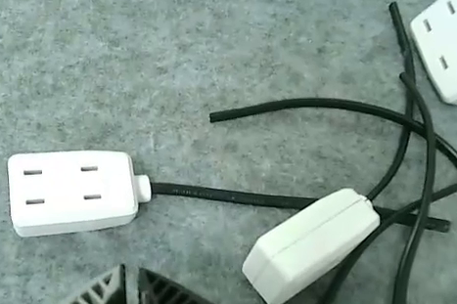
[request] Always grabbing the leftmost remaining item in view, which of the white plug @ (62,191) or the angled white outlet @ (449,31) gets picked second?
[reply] The angled white outlet.
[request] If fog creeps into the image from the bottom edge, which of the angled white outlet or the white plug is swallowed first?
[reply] The white plug.
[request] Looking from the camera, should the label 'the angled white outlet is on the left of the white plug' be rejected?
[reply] Yes.
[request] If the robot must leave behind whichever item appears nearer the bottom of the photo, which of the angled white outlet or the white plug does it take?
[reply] The angled white outlet.
